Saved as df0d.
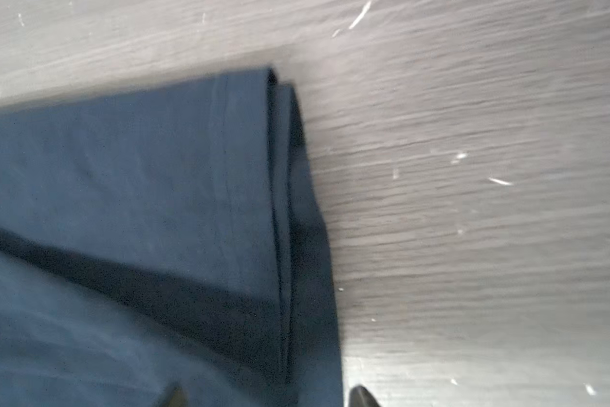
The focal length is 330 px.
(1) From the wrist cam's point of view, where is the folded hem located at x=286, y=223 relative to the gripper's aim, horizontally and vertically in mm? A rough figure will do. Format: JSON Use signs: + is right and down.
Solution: {"right_mm": 6, "down_mm": -18}
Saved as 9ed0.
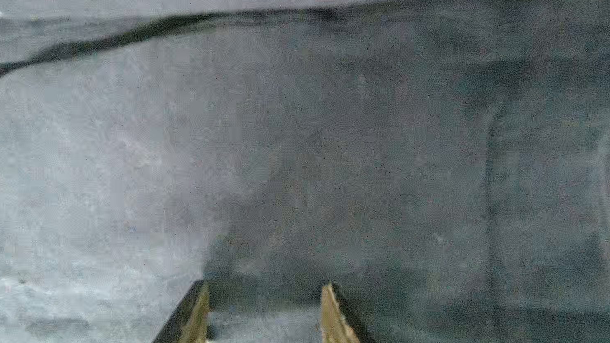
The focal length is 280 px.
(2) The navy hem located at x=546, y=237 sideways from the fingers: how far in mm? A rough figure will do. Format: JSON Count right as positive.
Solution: {"right_mm": 82}
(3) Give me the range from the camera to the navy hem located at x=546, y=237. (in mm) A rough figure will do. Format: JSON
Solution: {"value_mm": 81}
